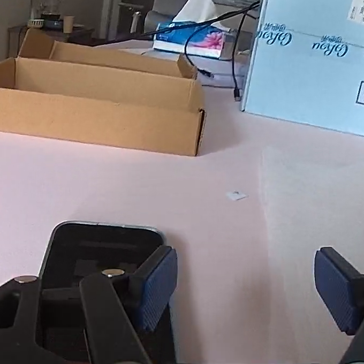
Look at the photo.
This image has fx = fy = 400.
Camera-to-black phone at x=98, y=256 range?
Around 9.2 inches.
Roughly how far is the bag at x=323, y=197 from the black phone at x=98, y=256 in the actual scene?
About 9.2 inches apart.
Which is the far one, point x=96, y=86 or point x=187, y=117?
Looks like point x=96, y=86.
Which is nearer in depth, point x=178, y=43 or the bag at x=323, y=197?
The bag at x=323, y=197 is closer to the camera.
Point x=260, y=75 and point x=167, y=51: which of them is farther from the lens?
Looks like point x=167, y=51.
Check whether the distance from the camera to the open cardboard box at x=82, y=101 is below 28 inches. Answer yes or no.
Yes
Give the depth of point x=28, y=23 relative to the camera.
The camera is 88.9 inches from point x=28, y=23.
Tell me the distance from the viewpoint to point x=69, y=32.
About 86.1 inches.
